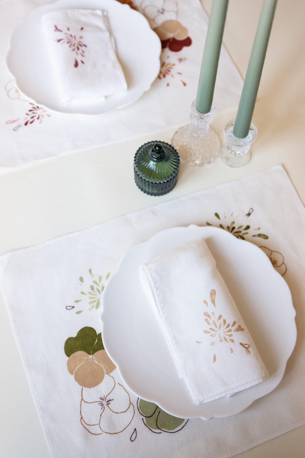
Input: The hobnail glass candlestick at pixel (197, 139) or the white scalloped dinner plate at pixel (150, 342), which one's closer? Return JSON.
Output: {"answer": "white scalloped dinner plate"}
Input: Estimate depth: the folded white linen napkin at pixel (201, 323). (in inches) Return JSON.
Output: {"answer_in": 28.6}
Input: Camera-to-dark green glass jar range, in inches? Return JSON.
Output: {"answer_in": 32.5}
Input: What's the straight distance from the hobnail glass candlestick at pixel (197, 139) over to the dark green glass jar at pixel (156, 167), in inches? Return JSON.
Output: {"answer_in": 4.5}
